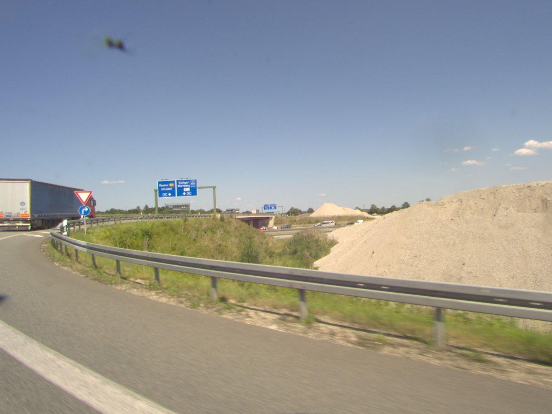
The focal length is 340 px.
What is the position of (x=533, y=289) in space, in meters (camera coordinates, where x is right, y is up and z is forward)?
(15.90, -4.91, 19.83)

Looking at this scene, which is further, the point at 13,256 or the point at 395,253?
the point at 395,253

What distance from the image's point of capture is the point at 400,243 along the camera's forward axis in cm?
3026

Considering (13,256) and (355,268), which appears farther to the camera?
(355,268)

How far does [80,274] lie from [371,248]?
2815 centimetres

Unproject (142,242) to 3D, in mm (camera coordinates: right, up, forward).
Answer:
(-7822, -2004, 20561)

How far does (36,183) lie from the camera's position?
29.3 metres

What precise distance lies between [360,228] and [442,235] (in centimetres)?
2641

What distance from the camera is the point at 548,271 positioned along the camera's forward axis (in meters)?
20.3

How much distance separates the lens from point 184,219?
214ft

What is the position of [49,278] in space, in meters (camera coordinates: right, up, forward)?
(-5.46, -1.66, 8.55)

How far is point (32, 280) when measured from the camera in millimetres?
8204

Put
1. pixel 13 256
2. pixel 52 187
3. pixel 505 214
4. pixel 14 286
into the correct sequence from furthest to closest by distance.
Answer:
pixel 52 187
pixel 505 214
pixel 13 256
pixel 14 286

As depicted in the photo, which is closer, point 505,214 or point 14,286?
point 14,286

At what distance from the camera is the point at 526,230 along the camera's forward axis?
23603 millimetres

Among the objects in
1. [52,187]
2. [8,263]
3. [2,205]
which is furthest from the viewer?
[52,187]

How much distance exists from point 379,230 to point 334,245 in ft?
49.7

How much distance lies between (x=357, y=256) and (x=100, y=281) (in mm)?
28451

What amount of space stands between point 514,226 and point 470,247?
11.9ft

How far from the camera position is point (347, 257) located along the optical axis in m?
36.0

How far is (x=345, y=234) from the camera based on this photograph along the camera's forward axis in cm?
5868

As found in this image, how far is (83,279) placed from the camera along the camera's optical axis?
843 centimetres

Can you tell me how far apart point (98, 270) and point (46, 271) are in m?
1.28
